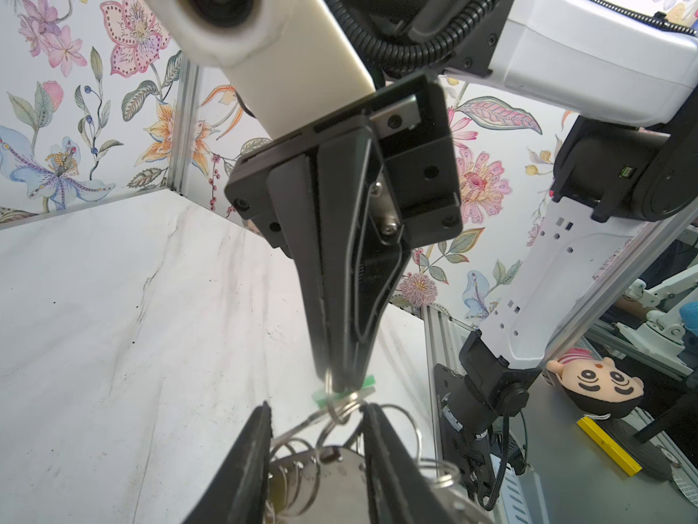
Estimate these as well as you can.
What distance is pixel (225, 452) from the camera at? Report lengths in millimetres. Reply in plain English.
In this image, the depth of pixel (225, 452) is roughly 302 millimeters.

Pixel (484, 231) or pixel (432, 179): which one is farther away from the camera? Reply in plain English.
Given pixel (484, 231) and pixel (432, 179), the farther one from the lens is pixel (484, 231).

How far does pixel (416, 291) lie from the point of view of this shot? Report lengths in millimetres. Reply in plain English.
Pixel (416, 291) appears at a camera distance of 770 millimeters.

Looking at this photo, what's the depth of pixel (117, 75)? Report lengths in millimetres. Reply in plain English.
Seen from the camera, pixel (117, 75) lies at a depth of 505 millimeters.

I want to know how far pixel (117, 75) is from pixel (72, 194). Report lengths in millimetres. Reply in plain English.
A straight line from pixel (117, 75) to pixel (72, 194) would be 232 millimeters long.

Distance from camera to pixel (72, 194): does it exceed 200 millimeters? Return a boolean.
true

